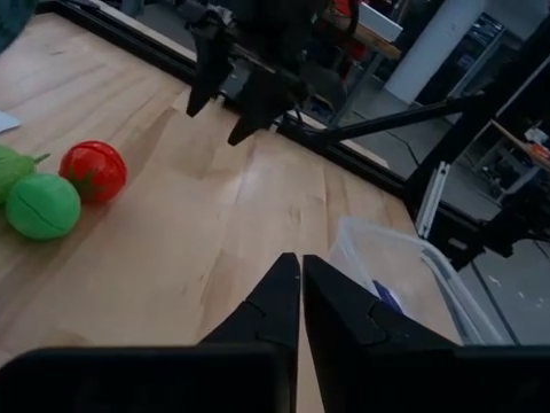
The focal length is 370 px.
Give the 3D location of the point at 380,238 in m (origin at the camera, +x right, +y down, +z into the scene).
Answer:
(0.126, 0.038, 0.444)

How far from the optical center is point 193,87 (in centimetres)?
36.9

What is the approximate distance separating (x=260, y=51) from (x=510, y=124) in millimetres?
5829

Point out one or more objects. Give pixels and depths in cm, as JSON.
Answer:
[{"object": "red toy", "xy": [93, 170], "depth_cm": 30.6}]

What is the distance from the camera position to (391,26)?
2.310 m

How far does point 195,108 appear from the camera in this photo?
0.378 metres

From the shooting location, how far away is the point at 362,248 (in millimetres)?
461

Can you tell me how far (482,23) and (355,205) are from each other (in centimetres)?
553.3

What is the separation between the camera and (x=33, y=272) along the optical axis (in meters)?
0.258

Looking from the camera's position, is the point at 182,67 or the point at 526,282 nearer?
the point at 182,67

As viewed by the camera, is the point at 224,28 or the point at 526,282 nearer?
the point at 224,28

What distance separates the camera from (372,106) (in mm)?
4723

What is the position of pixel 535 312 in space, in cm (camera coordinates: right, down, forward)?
(214.0, 87.3, 305.4)

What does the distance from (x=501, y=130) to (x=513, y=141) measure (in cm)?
25.1

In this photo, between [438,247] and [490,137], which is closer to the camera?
[438,247]

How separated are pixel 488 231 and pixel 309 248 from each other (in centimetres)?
56.3

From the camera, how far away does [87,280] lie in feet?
0.901

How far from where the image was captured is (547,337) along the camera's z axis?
2807mm
